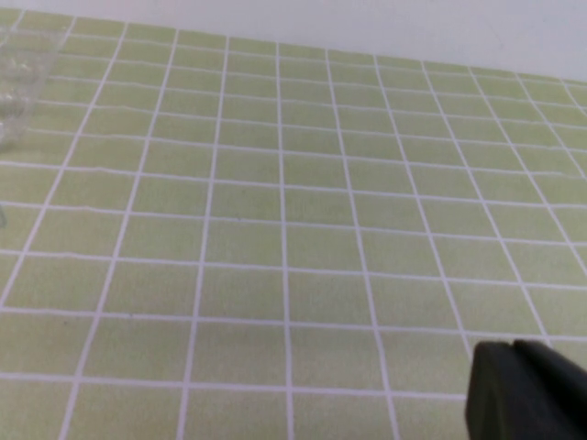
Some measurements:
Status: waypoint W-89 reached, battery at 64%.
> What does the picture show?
It shows a mostly bare greenish surface marked with a pale grid, with a few objects partly in view at the edges.
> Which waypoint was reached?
The waypoint reached was W-89.
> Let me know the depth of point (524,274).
Around 0.361m.
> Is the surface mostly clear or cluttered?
The surface is mostly clear.
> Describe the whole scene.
A greenish surface with a grid of pale lines fills most of the view. A clear, see-through object is partly visible at the upper left, and a dark object pokes in at the lower right. A plain pale area lies beyond the surface's far edge.
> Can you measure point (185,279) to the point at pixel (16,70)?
Around 0.268m.
